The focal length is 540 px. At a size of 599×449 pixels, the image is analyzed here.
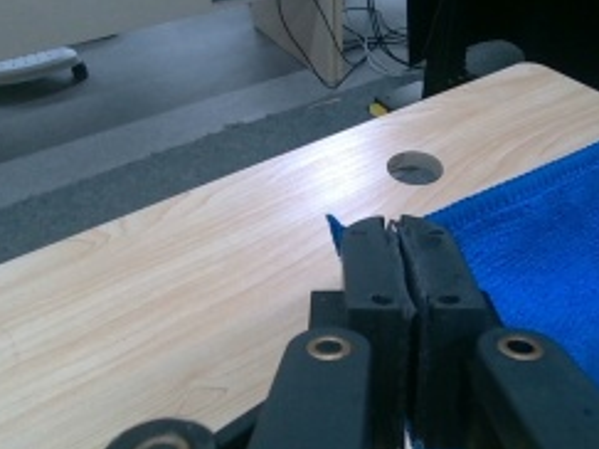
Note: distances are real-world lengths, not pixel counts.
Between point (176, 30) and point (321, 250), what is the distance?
191.4cm

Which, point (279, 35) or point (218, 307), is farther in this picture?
point (279, 35)

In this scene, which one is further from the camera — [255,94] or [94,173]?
[255,94]

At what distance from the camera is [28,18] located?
49.57 inches

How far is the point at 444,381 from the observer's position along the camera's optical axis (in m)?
0.077

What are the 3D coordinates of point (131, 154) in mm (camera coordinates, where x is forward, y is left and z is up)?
(1516, 459, 194)

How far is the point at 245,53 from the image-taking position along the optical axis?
193.6 cm

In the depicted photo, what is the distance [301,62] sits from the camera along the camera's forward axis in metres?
1.860

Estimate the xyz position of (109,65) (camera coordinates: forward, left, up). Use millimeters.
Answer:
(1907, 653, 550)

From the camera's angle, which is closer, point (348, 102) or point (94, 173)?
point (94, 173)

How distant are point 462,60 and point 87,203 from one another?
112.4 centimetres

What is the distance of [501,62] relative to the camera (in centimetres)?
160.8

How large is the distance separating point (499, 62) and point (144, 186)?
1.102 metres

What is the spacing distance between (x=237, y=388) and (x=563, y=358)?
278mm

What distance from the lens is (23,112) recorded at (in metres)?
1.709

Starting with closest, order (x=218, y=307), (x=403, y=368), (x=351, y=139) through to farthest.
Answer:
1. (x=403, y=368)
2. (x=218, y=307)
3. (x=351, y=139)

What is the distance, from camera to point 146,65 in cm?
189.8

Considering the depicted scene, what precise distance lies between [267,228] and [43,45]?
3.742 feet

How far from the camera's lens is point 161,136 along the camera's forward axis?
1569 millimetres

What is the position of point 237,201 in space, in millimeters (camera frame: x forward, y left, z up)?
(448, 50, 19)

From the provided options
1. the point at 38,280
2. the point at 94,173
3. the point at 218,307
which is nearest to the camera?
the point at 218,307

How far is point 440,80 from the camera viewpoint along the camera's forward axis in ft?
5.197

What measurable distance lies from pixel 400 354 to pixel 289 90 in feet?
5.617
